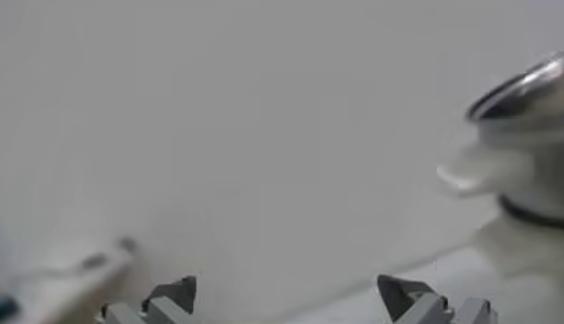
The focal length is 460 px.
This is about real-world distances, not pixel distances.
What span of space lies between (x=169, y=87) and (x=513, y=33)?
48.5 cm

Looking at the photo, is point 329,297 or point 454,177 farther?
point 329,297

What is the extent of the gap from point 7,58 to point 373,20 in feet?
1.850

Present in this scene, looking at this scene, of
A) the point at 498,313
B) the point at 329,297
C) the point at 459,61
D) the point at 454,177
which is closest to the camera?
the point at 454,177

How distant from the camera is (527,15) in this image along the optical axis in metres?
0.614

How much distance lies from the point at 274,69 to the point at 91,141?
30.7cm

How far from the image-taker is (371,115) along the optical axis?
652 mm

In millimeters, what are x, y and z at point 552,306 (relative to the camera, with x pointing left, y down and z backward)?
(-263, 141, -445)

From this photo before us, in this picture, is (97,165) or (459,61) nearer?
(459,61)

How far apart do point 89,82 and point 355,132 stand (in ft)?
1.352

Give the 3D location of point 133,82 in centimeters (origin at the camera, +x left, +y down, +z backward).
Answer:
(22.6, -12.0, -68.4)

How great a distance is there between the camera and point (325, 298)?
0.687 meters

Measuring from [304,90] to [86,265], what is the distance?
40.3 centimetres

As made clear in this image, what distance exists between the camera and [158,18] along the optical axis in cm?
66.9

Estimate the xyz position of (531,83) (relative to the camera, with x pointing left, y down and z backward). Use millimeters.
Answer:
(-221, -69, -412)

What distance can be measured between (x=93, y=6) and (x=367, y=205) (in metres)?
0.504

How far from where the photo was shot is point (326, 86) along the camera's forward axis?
25.76 inches

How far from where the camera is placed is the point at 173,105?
681 millimetres

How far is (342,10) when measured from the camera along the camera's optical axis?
640 mm

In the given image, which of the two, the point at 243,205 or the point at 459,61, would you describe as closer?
the point at 459,61

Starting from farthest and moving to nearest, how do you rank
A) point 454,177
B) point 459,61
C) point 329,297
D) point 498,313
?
point 329,297
point 459,61
point 498,313
point 454,177

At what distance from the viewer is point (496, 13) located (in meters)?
0.618

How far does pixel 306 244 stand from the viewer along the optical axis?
0.683 m
